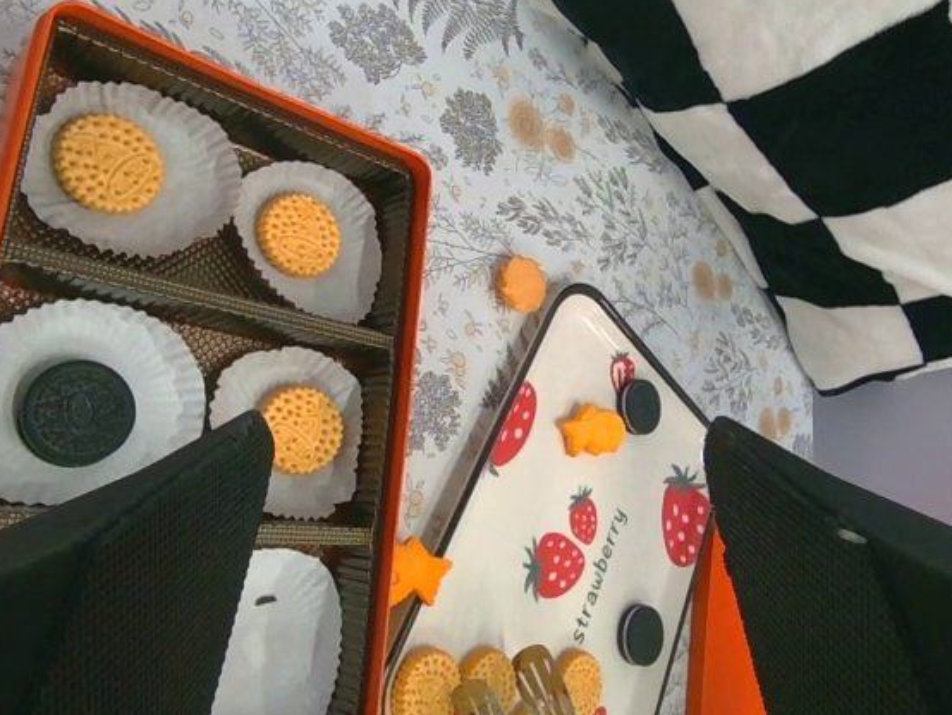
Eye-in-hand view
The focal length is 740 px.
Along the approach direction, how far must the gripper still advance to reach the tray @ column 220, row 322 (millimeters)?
~155 millimeters.
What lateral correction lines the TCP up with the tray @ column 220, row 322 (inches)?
Left 5.3 inches.
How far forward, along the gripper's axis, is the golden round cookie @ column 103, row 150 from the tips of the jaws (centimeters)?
~20.2 centimeters.
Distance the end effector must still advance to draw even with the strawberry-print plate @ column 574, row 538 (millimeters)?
~155 millimeters.
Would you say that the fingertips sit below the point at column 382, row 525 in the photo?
Nope.
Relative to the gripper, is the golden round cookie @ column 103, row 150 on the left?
Yep.
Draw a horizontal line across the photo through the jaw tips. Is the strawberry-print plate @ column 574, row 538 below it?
Yep.
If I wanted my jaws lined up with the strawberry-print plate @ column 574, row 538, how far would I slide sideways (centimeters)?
Right 5.8 centimeters.
